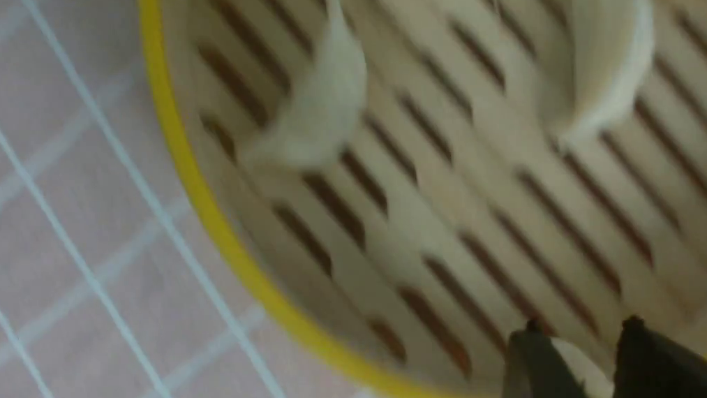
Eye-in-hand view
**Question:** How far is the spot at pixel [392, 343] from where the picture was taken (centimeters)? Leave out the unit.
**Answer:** 22

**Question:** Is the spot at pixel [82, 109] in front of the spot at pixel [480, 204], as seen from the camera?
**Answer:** No.

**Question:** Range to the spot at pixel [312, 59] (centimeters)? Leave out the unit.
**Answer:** 22

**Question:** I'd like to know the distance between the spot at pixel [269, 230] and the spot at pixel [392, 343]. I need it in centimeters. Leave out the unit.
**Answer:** 6

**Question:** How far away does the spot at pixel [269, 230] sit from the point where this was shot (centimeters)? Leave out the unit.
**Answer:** 22

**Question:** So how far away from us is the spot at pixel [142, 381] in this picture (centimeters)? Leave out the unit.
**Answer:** 25

